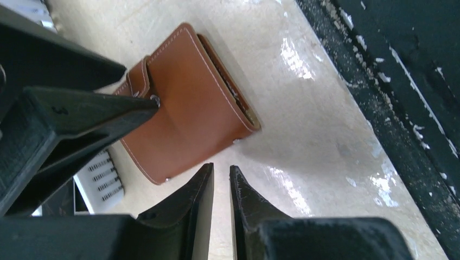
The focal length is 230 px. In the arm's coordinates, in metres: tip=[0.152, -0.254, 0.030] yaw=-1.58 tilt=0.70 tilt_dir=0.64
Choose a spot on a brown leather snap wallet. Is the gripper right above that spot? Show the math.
Brown leather snap wallet: pixel (205, 118)
Where the gripper would land: (235, 158)
Gap right in the picture ≈ -0.015 m
Gap up in the picture ≈ 0.031 m
Picture right, in the arm's axes = (cos(yaw), sin(yaw)) = (cos(-1.58), sin(-1.58)) = (-0.009, -1.000)
Picture up, in the arm's axes = (-sin(yaw), cos(yaw)) = (1.000, -0.009)
Move = gap right * picture right + gap up * picture up = -0.015 * (-0.009, -1.000) + 0.031 * (1.000, -0.009) = (0.031, 0.015) m
Goal = tip + move = (0.152, -0.254) + (0.031, 0.015) = (0.183, -0.239) m
Distance to move = sqrt(0.031^2 + 0.015^2) = 0.034 m
Lined up (within 0.02 m)? 0.034 >= 0.02, so no
